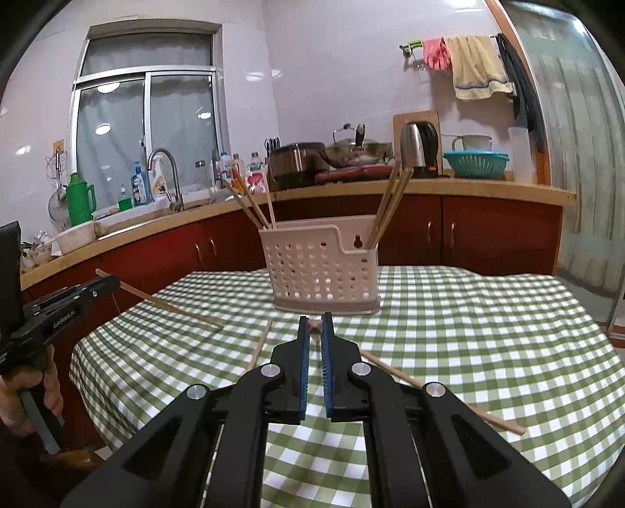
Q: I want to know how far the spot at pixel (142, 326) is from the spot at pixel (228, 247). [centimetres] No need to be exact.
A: 56cm
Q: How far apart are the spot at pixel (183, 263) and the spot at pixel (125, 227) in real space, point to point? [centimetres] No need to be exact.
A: 61cm
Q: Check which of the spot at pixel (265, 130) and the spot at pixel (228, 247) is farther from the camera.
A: the spot at pixel (265, 130)
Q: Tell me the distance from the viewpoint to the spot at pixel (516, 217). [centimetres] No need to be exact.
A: 45cm
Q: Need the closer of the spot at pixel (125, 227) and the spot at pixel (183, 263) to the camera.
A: the spot at pixel (183, 263)
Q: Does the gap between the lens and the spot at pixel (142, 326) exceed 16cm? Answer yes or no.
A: yes
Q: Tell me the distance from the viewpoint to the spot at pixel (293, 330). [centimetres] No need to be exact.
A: 36cm
